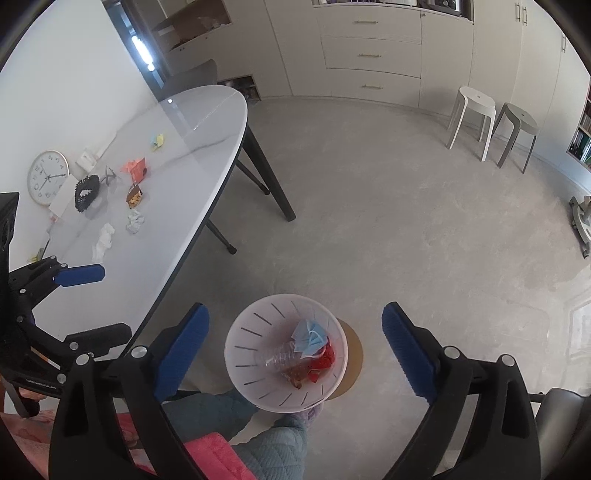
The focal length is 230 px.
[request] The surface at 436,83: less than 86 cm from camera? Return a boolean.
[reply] false
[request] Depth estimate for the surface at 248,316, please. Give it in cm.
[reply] The camera is 48.1 cm from the surface at 248,316.
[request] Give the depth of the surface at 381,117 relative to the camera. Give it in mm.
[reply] About 1531 mm.
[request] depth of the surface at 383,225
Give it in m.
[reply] Depth: 1.083 m.
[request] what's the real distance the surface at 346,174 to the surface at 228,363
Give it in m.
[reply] Best guess: 1.189 m.
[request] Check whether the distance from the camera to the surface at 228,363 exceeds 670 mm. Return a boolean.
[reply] false
